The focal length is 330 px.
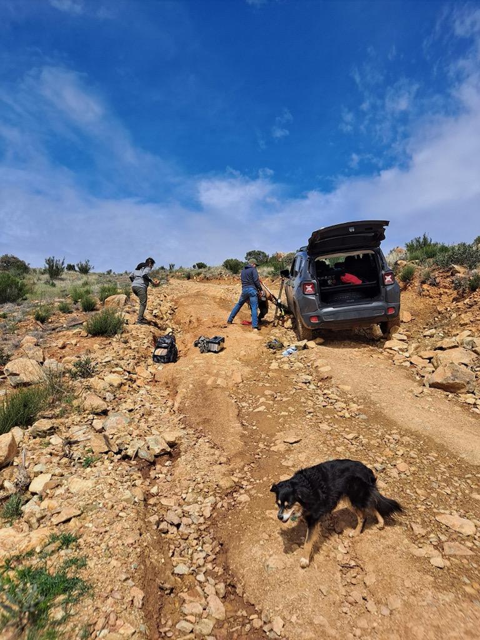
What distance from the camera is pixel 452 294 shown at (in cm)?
836

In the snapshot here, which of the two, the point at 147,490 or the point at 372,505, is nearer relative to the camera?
the point at 372,505

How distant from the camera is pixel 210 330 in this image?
8.95 m

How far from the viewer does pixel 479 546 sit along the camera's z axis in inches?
101

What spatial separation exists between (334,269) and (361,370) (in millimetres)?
3062

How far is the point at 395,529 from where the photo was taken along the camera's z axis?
2764mm

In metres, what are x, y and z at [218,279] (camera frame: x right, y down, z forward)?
(-1.29, -2.45, 19.98)

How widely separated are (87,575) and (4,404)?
9.75ft

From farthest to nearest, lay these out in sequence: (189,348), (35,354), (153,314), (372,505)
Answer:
(153,314), (189,348), (35,354), (372,505)

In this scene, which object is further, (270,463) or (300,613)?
(270,463)

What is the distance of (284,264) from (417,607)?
57.4 feet

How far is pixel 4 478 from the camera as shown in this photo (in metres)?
3.32

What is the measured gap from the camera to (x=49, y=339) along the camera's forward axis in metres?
7.86

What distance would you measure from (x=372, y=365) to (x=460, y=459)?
264 cm

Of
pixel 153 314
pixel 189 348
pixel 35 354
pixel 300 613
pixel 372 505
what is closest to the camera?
pixel 300 613

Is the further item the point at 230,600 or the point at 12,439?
the point at 12,439

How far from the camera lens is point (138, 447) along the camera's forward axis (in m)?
4.01

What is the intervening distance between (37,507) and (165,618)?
1.53 m

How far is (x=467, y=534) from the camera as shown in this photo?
8.73 ft

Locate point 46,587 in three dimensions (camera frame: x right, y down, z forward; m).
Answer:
(-1.25, 1.73, 2.16)

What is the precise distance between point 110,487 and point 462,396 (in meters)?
4.86

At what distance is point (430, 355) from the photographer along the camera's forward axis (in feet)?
19.9

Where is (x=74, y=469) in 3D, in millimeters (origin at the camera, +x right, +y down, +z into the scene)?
(-1752, 1580, 3525)
